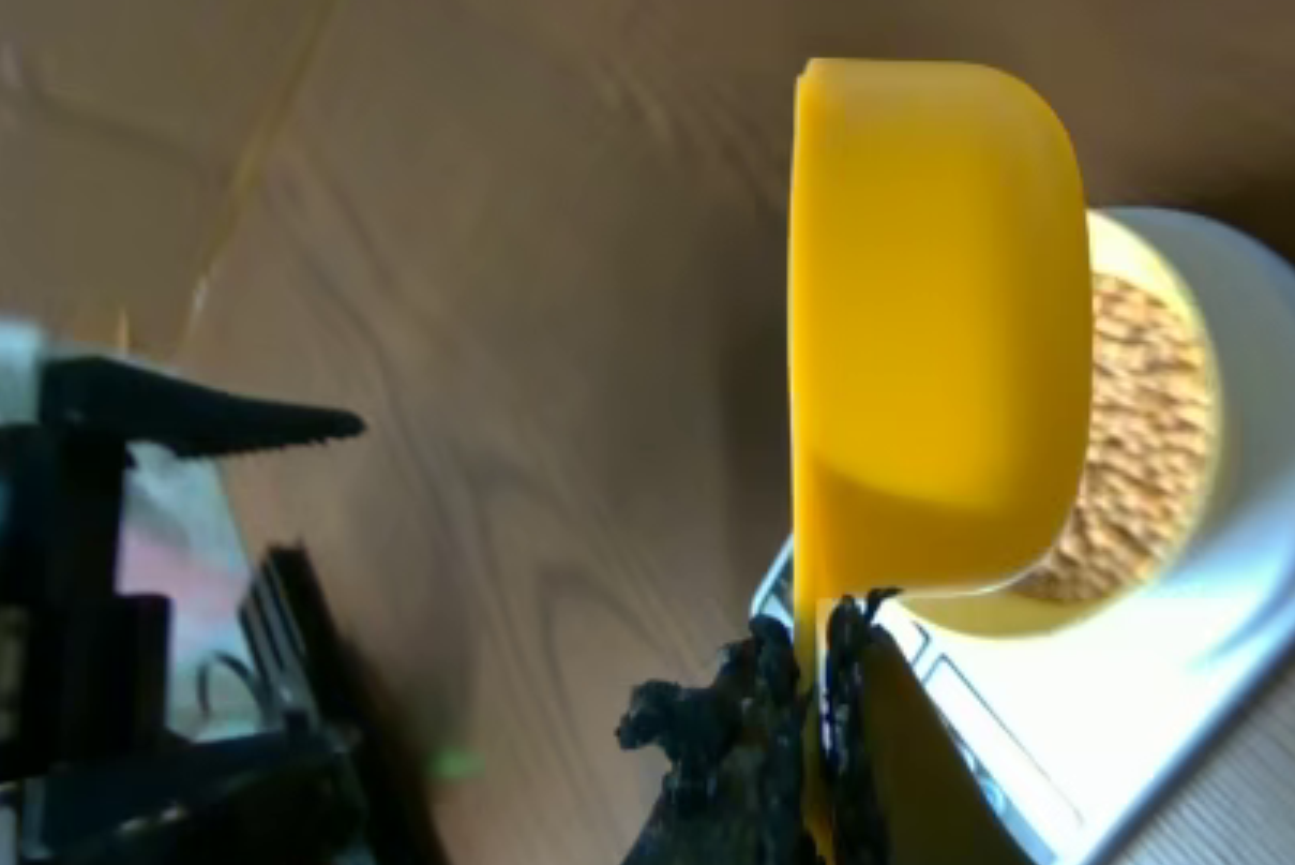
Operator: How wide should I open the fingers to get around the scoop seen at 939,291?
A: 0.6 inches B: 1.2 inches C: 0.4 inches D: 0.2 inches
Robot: B: 1.2 inches
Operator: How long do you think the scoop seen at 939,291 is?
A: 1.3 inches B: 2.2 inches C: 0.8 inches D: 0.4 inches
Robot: B: 2.2 inches
